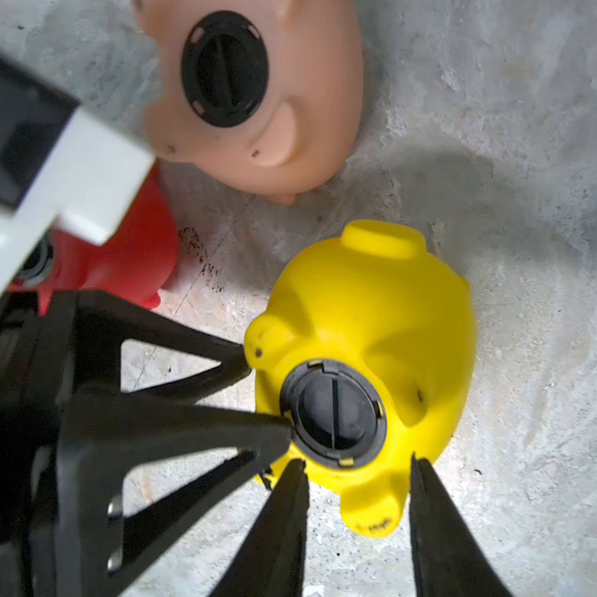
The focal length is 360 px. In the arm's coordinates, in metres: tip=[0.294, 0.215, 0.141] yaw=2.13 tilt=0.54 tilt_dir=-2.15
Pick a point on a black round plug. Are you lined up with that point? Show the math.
Black round plug: pixel (333, 411)
Going straight down, the gripper lands at: (380, 416)
Error right in the image ~ -0.020 m
Error up in the image ~ -0.002 m
Image right, in the arm's axes = (cos(yaw), sin(yaw)) = (cos(2.13), sin(2.13)) = (-0.531, 0.848)
Image up, in the arm's axes = (-sin(yaw), cos(yaw)) = (-0.848, -0.531)
Move = error right * image right + error up * image up = -0.020 * (-0.531, 0.848) + (-0.002) * (-0.848, -0.531) = (0.012, -0.016) m
Goal = tip + move = (0.294, 0.215) + (0.012, -0.016) = (0.306, 0.199) m
Length of the move = sqrt(0.012**2 + (-0.016)**2) = 0.02000 m
Lined up (within 0.02 m)? 0.02000 >= 0.02, so no
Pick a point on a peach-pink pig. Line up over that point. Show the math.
Peach-pink pig: pixel (305, 97)
Going straight down, the gripper lands at: (380, 416)
Error right in the image ~ -0.034 m
Error up in the image ~ 0.123 m
Image right, in the arm's axes = (cos(yaw), sin(yaw)) = (cos(2.13), sin(2.13)) = (-0.531, 0.848)
Image up, in the arm's axes = (-sin(yaw), cos(yaw)) = (-0.848, -0.531)
Move = error right * image right + error up * image up = -0.034 * (-0.531, 0.848) + 0.123 * (-0.848, -0.531) = (-0.086, -0.094) m
Goal = tip + move = (0.294, 0.215) + (-0.086, -0.094) = (0.208, 0.121) m
Length of the move = sqrt((-0.086)**2 + (-0.094)**2) = 0.127 m
Lined up before moving (within 0.02 m)? 0.127 >= 0.02, so no
